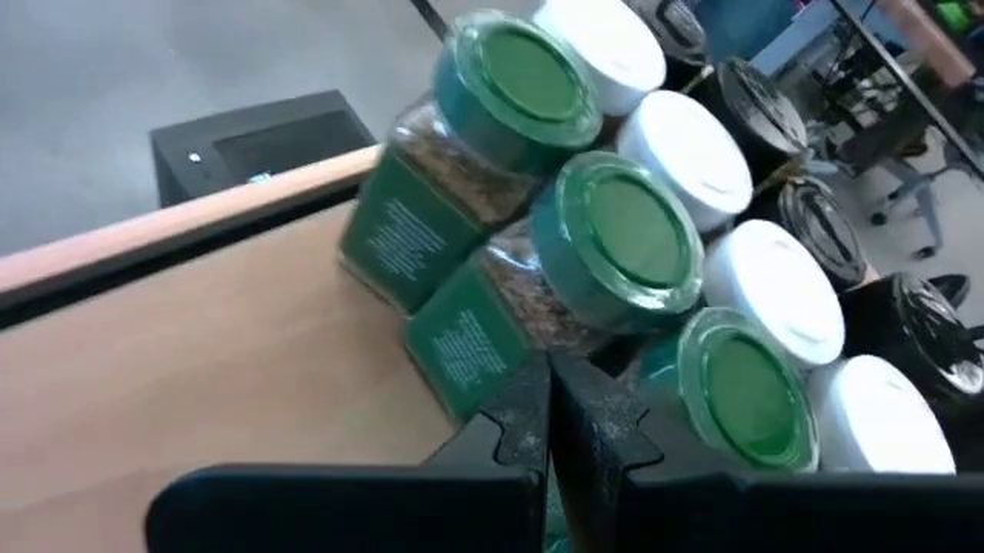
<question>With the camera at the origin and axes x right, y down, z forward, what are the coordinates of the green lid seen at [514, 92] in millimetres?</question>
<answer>[5, -46, 122]</answer>
